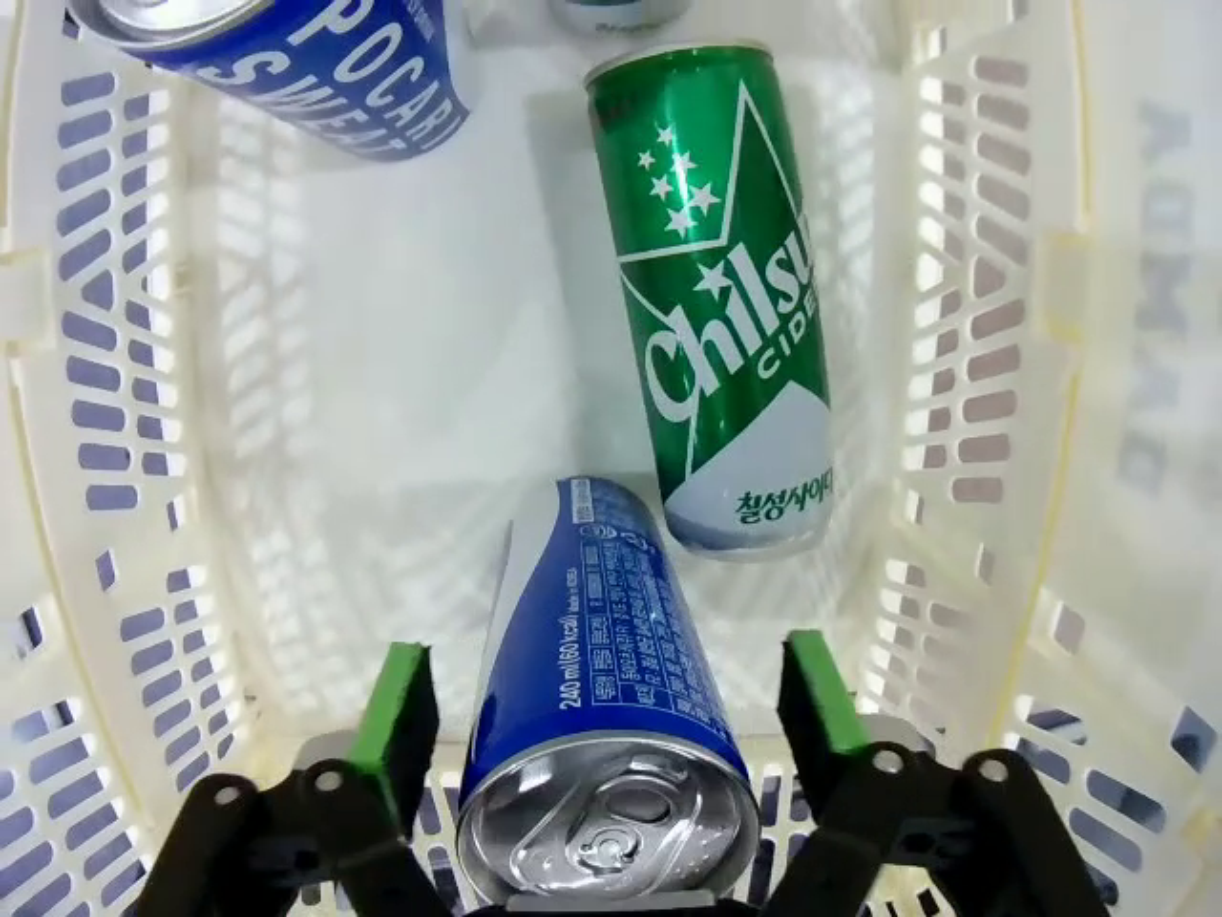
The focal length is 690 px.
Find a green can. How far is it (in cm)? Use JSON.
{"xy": [728, 306], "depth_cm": 14.7}
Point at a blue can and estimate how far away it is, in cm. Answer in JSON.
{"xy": [594, 715], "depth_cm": 10.3}
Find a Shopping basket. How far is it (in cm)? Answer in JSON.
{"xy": [974, 438], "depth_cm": 16.8}
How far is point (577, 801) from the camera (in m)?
0.101
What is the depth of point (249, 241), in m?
0.193
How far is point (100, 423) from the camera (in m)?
0.148
